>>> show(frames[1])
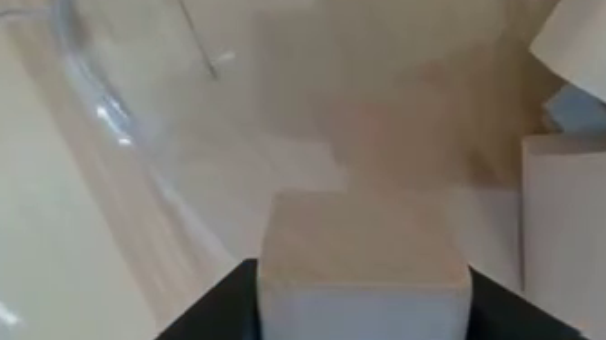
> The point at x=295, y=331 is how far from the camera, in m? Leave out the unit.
0.078
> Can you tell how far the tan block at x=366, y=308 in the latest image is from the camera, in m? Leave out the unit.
0.077
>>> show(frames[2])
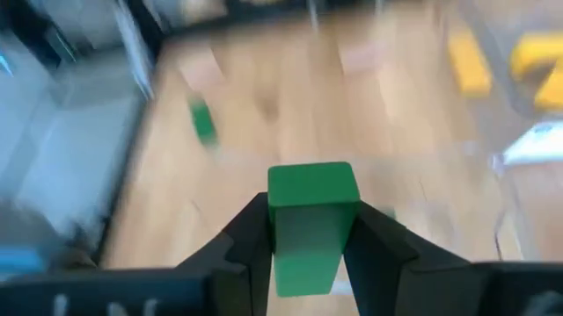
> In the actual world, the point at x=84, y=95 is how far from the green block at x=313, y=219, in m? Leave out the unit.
0.697
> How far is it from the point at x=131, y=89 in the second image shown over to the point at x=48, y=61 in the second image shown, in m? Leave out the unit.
0.177
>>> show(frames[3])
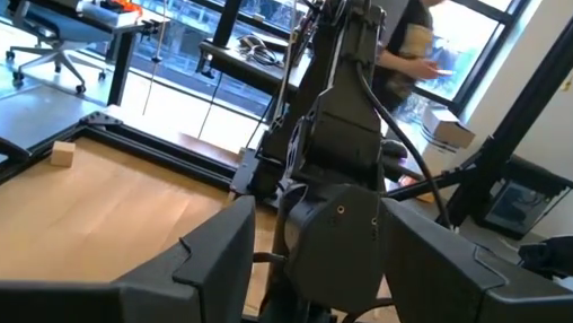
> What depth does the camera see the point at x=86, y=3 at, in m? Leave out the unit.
1.808
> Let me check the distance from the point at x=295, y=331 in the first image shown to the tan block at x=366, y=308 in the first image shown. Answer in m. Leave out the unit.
0.010
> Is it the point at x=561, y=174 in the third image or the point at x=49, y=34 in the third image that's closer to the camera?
point at x=49, y=34 in the third image
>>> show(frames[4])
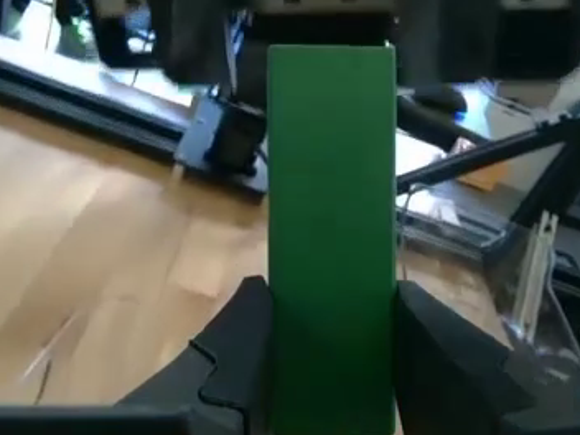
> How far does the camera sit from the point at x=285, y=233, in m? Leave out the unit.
0.097
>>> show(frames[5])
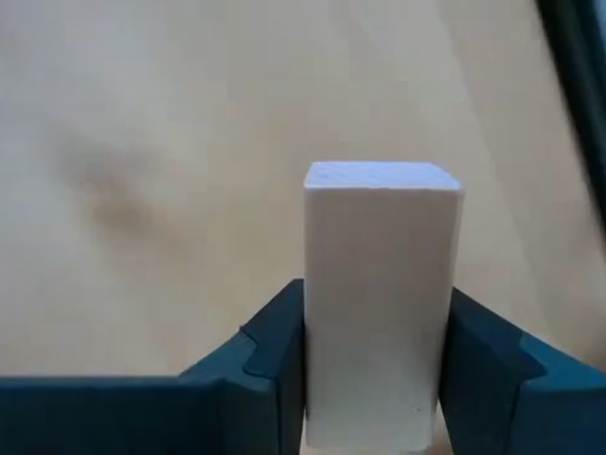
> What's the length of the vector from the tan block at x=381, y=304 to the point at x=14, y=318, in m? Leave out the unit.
0.162
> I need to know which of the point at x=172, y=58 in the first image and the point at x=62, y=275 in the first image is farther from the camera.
point at x=62, y=275 in the first image
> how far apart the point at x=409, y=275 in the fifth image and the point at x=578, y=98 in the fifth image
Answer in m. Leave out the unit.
0.174
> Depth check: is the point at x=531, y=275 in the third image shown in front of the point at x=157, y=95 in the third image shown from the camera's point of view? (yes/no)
Yes
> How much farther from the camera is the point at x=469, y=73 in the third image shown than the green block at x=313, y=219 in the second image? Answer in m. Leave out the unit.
3.396
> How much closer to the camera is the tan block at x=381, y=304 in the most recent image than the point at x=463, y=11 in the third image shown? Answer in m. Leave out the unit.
3.197
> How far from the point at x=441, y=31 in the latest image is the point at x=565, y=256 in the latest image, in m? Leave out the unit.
0.124
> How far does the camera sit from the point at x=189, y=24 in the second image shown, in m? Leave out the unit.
0.572
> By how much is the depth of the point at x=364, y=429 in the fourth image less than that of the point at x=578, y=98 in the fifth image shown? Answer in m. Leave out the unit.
0.089
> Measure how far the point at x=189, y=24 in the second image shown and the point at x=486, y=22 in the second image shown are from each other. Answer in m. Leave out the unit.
0.511
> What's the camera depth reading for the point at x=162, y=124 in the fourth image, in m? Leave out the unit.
0.658
